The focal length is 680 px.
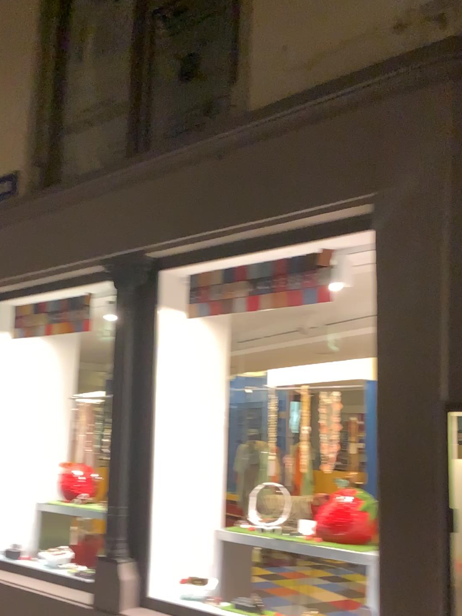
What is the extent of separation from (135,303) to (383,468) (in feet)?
7.00

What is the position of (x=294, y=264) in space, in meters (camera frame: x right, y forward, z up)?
(0.37, 3.95, 0.25)

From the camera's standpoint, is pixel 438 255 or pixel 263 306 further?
pixel 263 306

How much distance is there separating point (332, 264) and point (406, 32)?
122 centimetres

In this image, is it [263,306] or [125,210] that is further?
[125,210]

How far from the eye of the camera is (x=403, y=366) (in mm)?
3116

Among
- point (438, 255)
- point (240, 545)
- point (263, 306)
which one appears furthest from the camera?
point (240, 545)

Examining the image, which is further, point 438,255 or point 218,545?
point 218,545

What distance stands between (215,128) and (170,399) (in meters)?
1.81

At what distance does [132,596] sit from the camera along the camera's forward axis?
4166 millimetres

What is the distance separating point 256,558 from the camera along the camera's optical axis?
4246 mm

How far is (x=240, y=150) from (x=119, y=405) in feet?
5.97

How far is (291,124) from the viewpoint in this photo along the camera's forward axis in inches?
147

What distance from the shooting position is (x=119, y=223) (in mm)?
4575

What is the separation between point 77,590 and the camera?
4541 mm

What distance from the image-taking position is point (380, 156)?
3.36m

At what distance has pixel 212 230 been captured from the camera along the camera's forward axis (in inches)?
159

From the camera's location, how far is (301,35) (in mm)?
3797

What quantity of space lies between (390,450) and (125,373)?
2003 mm

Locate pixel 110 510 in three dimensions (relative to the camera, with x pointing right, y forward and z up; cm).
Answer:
(-79, 436, -132)

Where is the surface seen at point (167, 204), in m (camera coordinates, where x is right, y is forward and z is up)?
(-0.40, 4.30, 0.65)

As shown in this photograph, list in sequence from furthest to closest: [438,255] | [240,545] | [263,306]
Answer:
[240,545] → [263,306] → [438,255]

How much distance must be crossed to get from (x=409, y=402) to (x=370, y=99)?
151 cm
